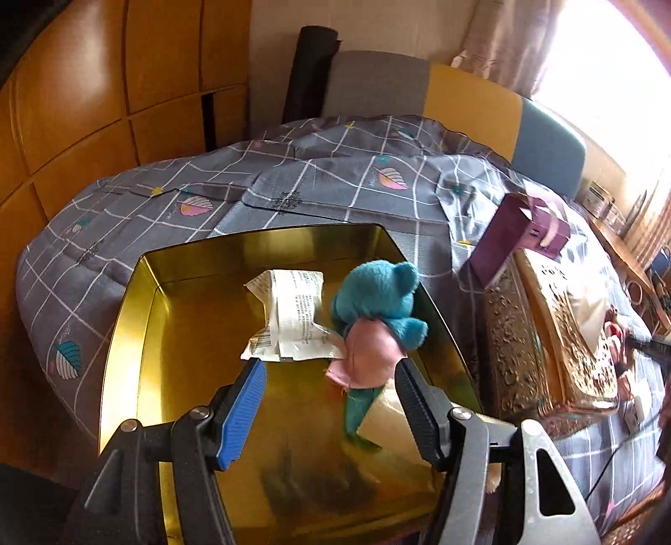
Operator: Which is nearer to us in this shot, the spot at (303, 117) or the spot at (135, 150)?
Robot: spot at (135, 150)
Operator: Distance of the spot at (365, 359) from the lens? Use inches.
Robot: 7.5
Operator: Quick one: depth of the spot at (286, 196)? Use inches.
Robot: 15.8
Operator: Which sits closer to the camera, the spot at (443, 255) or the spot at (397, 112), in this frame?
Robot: spot at (443, 255)
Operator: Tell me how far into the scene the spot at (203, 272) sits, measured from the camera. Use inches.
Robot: 10.6
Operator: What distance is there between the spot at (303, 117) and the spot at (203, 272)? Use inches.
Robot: 37.6
